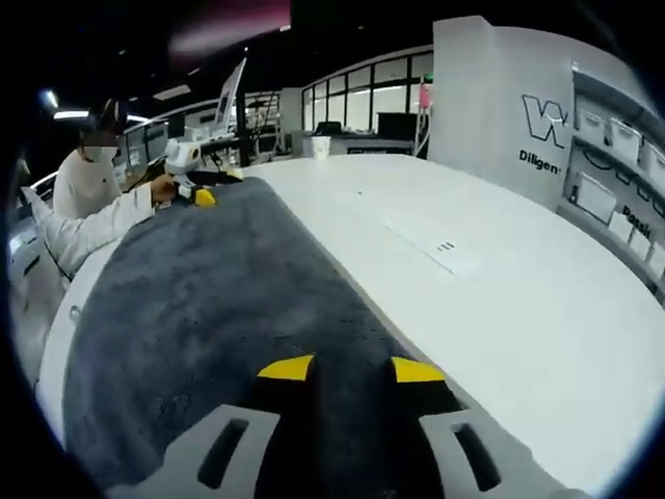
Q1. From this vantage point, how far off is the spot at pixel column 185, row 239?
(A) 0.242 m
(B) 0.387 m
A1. (A) 0.242 m

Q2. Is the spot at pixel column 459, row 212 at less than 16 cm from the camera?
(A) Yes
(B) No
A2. (B) No

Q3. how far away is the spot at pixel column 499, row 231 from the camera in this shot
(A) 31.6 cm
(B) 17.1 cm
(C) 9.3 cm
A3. (A) 31.6 cm

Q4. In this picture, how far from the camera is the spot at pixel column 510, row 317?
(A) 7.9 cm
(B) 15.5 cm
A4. (B) 15.5 cm

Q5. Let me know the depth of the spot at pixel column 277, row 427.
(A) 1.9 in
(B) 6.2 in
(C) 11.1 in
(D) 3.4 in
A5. (A) 1.9 in

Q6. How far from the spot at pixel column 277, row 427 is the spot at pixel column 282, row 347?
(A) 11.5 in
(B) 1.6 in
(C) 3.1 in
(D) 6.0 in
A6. (C) 3.1 in

